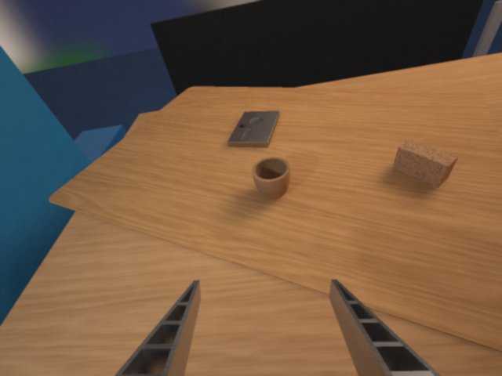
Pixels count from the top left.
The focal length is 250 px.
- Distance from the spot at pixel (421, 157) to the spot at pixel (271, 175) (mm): 186
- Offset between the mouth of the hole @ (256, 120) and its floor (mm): 5
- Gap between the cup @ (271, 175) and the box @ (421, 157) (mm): 140
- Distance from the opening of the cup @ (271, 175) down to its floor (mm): 34
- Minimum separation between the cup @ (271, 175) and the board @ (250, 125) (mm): 82
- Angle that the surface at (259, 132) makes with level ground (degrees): 0
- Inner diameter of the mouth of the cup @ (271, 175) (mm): 41
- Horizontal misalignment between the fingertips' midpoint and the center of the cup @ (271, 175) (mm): 183
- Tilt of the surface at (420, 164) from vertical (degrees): 0
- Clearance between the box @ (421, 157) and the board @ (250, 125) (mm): 188
